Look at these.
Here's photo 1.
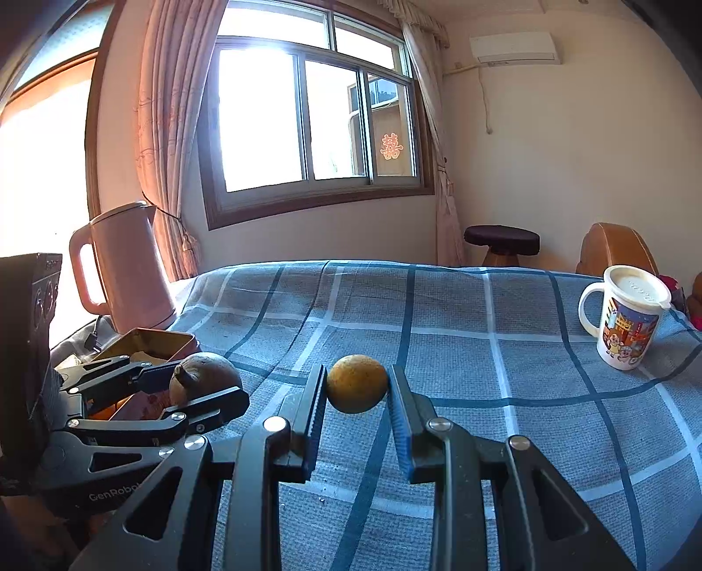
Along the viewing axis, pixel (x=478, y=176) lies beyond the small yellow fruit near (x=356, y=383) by 1948 millimetres.
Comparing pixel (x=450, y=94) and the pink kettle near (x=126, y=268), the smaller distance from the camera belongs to the pink kettle near (x=126, y=268).
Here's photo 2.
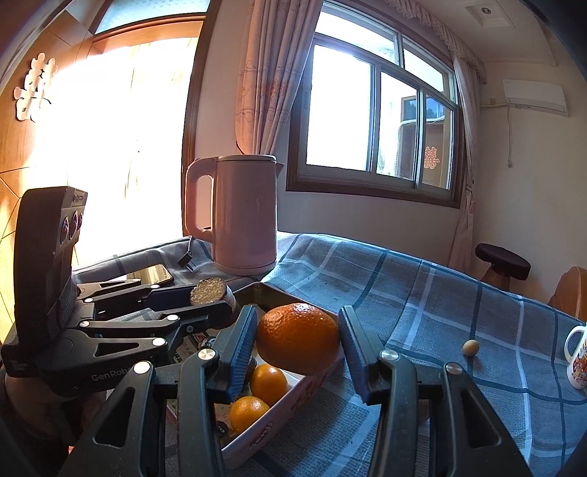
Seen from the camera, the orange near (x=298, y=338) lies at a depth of 99 millimetres.
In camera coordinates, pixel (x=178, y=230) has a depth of 1079 millimetres.
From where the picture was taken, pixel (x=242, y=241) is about 421 millimetres away.
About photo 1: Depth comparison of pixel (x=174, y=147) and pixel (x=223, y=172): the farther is pixel (x=223, y=172).
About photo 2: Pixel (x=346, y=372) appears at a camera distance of 224 millimetres.
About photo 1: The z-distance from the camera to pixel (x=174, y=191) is 809 millimetres.
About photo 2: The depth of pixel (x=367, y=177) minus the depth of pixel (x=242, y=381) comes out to 1326 millimetres.
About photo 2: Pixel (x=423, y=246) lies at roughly 1791 millimetres from the camera.
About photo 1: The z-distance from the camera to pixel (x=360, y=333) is 324 millimetres.
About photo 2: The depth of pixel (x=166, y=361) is 93 millimetres.
